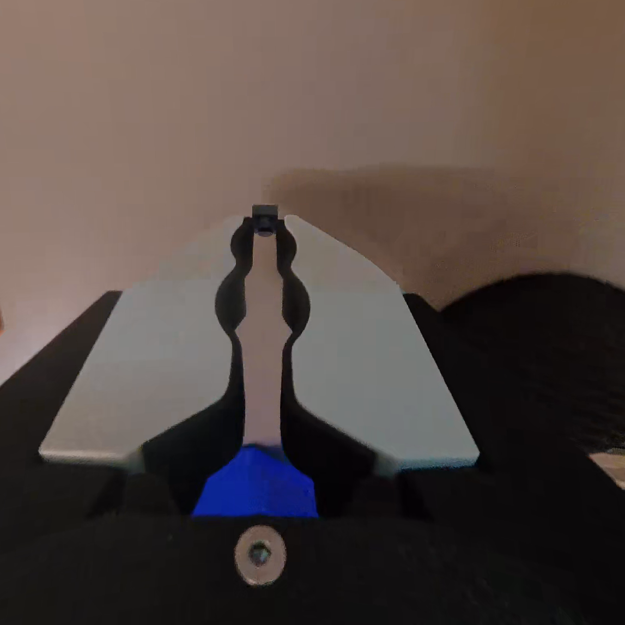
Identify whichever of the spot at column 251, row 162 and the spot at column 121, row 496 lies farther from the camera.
the spot at column 251, row 162
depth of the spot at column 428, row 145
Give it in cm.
approx. 14.3 centimetres
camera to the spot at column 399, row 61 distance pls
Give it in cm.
approx. 12.0 centimetres
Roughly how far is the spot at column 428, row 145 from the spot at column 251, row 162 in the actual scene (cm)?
approx. 5.9 centimetres
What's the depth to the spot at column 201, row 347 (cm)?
approx. 8.1 centimetres
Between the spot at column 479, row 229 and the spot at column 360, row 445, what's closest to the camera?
the spot at column 360, row 445
